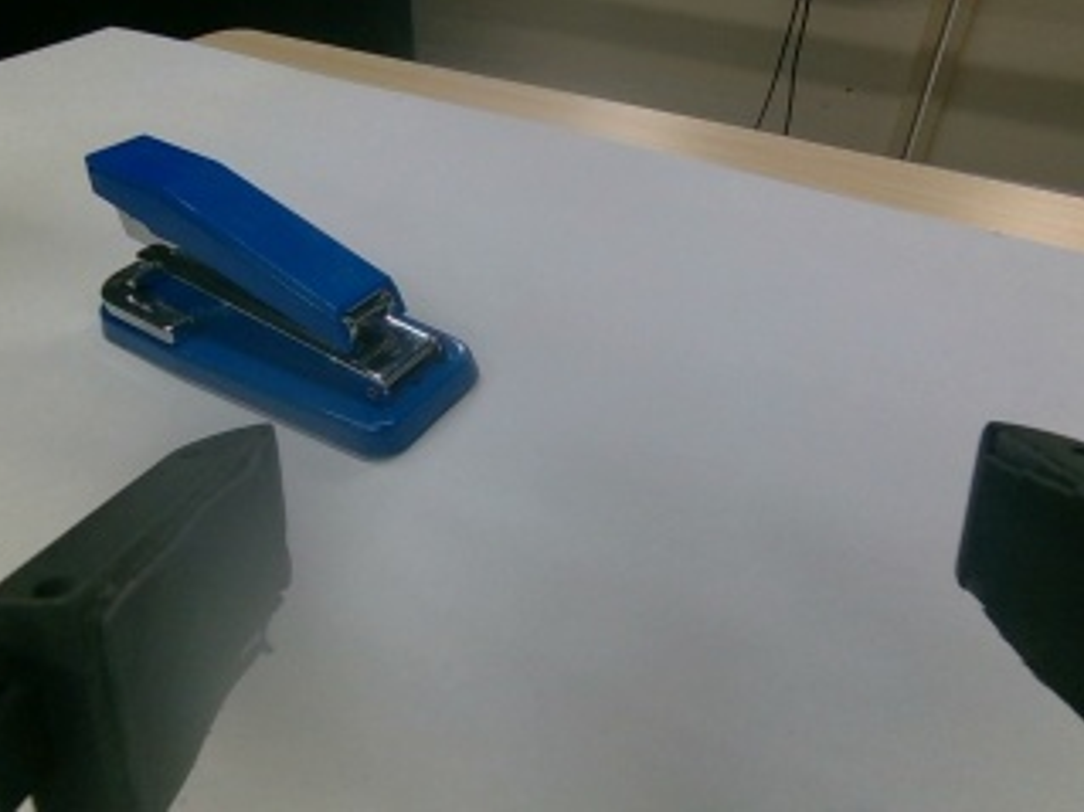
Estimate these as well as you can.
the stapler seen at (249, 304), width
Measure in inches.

About 2 inches.

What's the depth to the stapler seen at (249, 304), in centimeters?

Roughly 23 centimeters.

